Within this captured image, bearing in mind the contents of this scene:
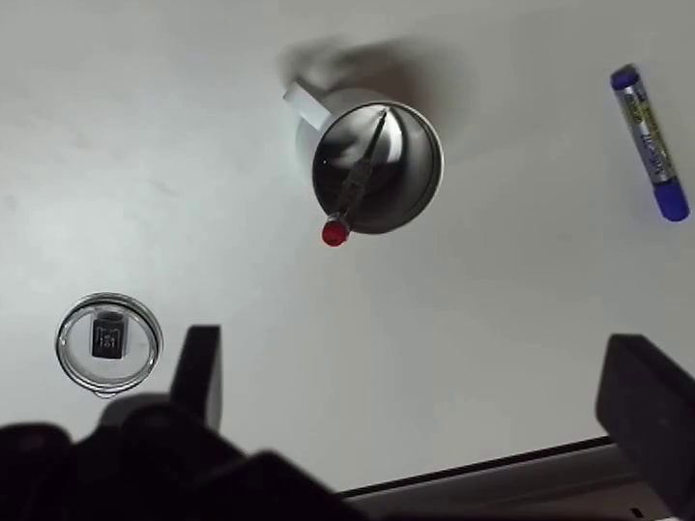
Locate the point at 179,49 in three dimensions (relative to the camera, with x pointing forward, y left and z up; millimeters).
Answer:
(497, 120, 150)

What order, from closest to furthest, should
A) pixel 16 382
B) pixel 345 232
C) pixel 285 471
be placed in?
pixel 285 471 < pixel 345 232 < pixel 16 382

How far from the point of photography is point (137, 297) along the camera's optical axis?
1.802 ft

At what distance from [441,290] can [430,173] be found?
148 millimetres

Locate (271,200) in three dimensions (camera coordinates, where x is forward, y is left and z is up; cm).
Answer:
(54.3, 5.9, 4.6)

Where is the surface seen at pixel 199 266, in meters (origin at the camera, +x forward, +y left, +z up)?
(0.550, 0.117, -0.005)

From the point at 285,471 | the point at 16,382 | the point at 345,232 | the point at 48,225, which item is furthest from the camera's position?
the point at 16,382

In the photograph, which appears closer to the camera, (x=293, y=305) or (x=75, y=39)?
(x=75, y=39)

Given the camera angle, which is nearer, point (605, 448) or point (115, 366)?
point (115, 366)

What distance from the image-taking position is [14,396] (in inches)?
21.94

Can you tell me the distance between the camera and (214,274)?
55.3cm

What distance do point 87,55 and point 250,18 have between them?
11.8cm

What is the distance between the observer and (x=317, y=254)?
56.3 centimetres

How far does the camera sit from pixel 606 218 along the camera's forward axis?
59.4 centimetres

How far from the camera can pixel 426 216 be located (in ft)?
1.862

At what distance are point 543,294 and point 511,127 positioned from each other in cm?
14.4

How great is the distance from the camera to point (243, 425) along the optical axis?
0.601m

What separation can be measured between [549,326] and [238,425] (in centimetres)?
27.7

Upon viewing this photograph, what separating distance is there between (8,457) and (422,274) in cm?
49.7

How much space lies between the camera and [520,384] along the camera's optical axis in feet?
2.069

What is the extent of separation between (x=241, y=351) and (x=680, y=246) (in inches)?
14.61

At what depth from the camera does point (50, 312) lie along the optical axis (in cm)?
54.1

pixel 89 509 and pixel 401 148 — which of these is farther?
pixel 401 148
